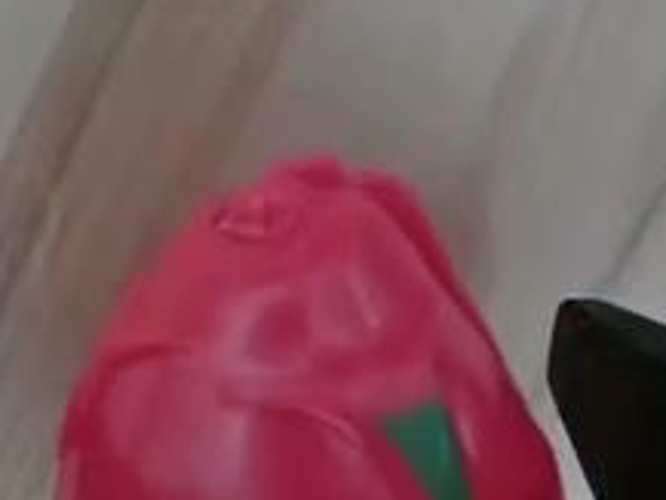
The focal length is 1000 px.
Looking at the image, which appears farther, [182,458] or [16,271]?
[16,271]

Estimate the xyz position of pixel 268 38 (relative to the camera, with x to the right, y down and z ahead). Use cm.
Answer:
(-0.7, -2.2, 10.4)

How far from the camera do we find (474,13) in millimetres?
110

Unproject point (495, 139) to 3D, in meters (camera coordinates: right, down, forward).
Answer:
(0.017, -0.012, 0.115)

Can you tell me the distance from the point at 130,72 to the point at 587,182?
5.4cm

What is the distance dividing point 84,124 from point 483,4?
0.044 meters

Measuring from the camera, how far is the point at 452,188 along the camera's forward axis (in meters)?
0.116

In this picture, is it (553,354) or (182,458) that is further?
(553,354)

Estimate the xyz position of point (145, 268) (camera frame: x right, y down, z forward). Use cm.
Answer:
(-2.0, 0.2, 10.7)

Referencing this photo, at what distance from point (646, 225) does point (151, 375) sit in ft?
0.219

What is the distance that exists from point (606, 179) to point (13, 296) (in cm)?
6.8

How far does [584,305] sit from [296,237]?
1.51 inches

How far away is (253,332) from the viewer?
83mm

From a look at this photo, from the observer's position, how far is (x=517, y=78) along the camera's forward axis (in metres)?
0.114

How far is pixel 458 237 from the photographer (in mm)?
118

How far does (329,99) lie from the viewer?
10.8cm

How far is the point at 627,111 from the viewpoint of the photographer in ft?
0.391

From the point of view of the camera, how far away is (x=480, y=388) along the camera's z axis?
0.089 metres

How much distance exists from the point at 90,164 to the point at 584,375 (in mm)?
55

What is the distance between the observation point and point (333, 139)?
10.9cm
